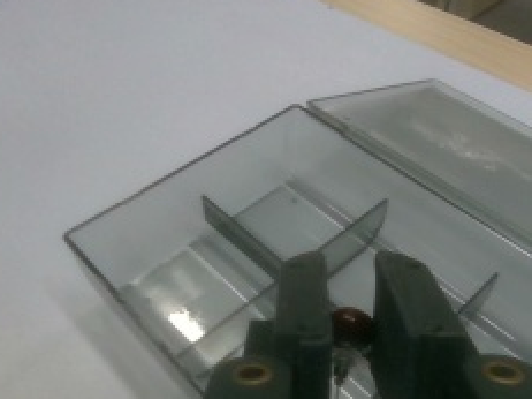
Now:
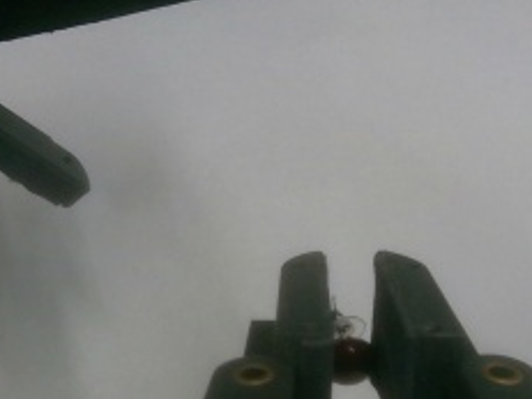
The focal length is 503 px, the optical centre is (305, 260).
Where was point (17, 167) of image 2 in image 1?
moved
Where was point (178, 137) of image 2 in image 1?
out of view
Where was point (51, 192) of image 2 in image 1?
moved
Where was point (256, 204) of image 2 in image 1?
out of view
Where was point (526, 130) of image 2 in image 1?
[149, 91]
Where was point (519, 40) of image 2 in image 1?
[149, 31]
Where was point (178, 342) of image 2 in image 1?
out of view
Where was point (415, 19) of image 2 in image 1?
[64, 32]
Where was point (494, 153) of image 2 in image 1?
[123, 112]
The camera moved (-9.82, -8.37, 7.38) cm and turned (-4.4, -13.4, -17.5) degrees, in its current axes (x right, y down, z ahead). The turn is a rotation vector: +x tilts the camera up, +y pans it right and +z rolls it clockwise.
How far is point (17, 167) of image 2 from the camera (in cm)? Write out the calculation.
Match in image 1: it moved, so can't triangulate
Estimated depth ≈ 17.1 cm
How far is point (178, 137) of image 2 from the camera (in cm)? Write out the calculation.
Match in image 1: out of view, so can't triangulate
Estimated depth ≈ 25.5 cm
